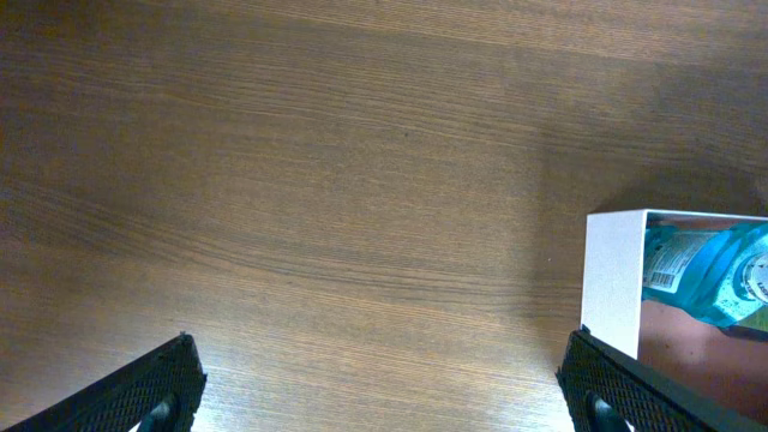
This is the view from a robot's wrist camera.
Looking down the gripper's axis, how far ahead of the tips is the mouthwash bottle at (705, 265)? Something like 6.3 in.
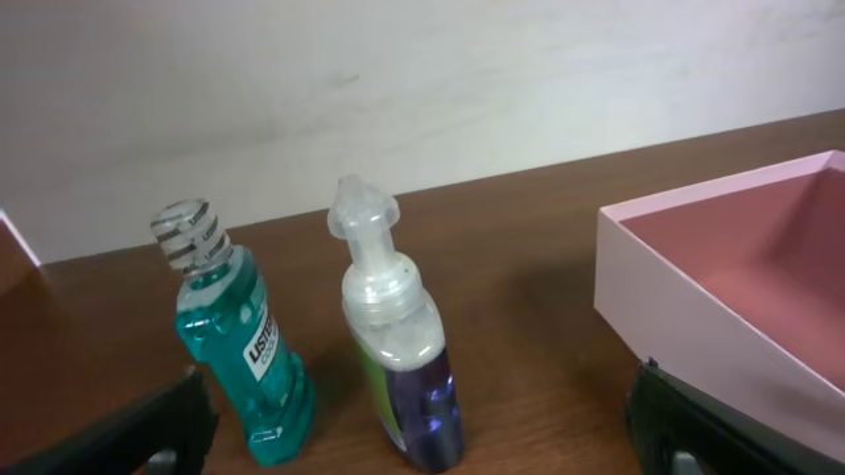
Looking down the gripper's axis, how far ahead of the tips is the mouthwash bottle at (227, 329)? Something like 4.5 in.
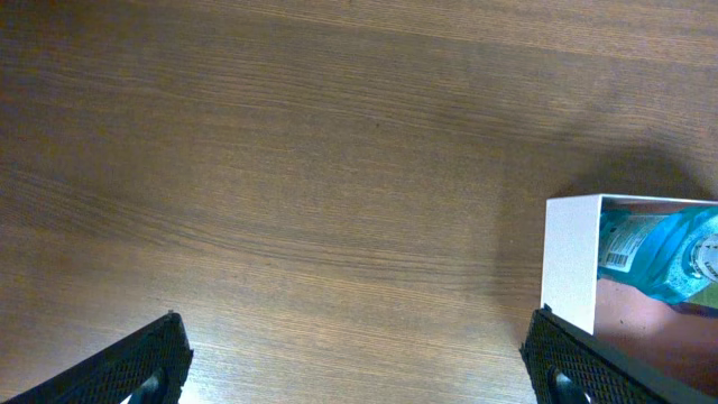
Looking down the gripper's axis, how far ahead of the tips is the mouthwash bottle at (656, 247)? Something like 6.3 in.
